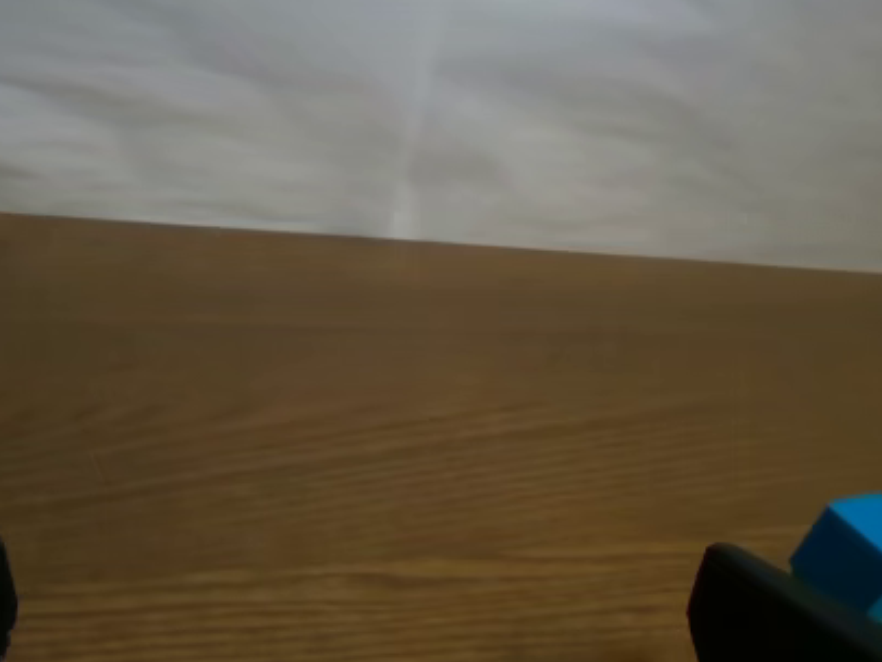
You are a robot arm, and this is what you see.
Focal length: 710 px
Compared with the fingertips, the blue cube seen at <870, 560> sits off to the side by 199 mm right.
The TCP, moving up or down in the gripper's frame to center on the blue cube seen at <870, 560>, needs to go 132 mm down.
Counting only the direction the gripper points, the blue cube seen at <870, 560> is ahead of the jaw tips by 148 mm.
